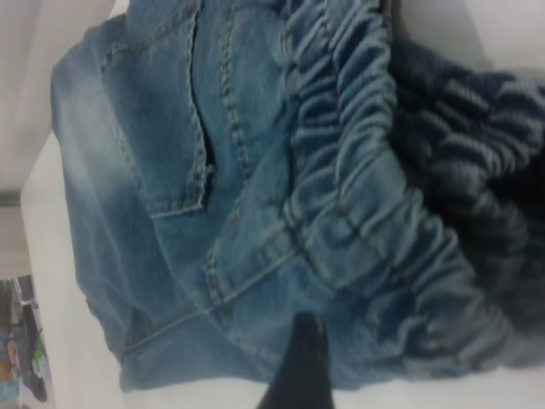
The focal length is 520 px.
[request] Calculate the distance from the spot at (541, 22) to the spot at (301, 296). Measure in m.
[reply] 0.100 metres
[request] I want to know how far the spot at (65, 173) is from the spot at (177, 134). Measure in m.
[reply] 0.217 metres
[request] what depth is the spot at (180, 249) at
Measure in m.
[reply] 0.261 metres
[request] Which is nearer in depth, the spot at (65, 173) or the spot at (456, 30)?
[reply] the spot at (456, 30)
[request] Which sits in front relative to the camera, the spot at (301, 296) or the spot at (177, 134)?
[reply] the spot at (301, 296)
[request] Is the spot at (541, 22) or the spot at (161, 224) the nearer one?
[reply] the spot at (541, 22)
